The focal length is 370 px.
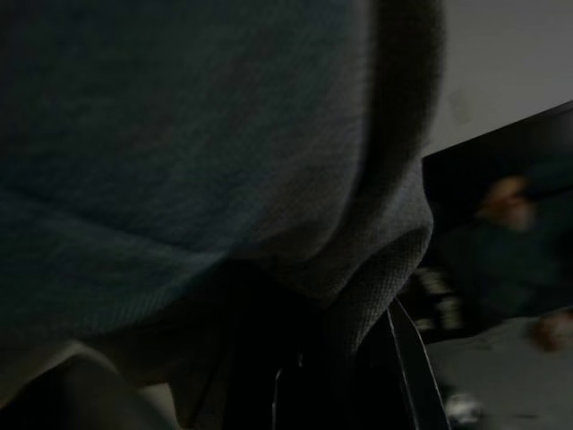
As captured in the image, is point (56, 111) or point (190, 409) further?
point (190, 409)

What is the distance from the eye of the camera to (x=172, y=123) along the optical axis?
6.3 centimetres

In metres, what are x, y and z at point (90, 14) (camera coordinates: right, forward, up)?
(-0.027, 0.050, 0.027)

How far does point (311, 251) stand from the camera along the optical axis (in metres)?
0.07

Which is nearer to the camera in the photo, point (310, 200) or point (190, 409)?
point (310, 200)

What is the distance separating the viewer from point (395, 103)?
59mm

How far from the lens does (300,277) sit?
0.07 m

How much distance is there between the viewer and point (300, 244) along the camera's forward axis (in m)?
0.07

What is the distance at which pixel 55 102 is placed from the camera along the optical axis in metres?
0.06

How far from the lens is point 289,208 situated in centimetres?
6.1

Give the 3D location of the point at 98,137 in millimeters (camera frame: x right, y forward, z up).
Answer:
(-32, 61, 13)

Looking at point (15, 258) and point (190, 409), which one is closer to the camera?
point (15, 258)

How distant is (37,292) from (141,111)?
3.8cm

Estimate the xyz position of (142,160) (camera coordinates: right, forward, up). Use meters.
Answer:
(-0.026, 0.065, 0.009)

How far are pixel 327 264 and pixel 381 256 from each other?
10 mm

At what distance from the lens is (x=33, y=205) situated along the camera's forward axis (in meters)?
0.06

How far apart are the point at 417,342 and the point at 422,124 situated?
0.04 meters

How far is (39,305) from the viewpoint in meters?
0.07
